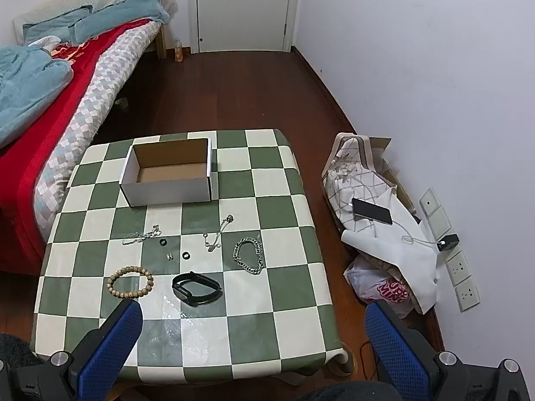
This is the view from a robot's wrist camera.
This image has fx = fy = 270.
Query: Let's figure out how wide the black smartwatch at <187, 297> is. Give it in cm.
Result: 7.4
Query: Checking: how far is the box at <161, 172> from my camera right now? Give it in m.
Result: 0.583
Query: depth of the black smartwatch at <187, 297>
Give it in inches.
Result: 16.0
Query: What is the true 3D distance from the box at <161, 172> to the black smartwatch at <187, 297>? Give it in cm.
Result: 31.5
